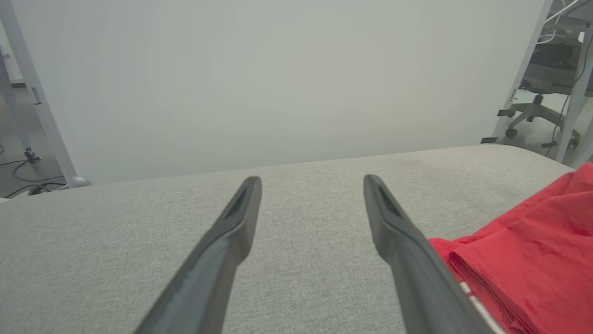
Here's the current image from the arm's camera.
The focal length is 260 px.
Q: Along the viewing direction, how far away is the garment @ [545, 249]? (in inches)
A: roughly 8.7 in
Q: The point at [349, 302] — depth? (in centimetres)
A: roughly 21.0 cm
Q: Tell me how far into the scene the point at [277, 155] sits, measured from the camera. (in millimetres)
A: roughly 641 mm
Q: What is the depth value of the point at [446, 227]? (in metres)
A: roughly 0.291 m
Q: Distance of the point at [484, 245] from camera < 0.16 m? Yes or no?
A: no
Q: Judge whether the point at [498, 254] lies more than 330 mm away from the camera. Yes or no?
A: no
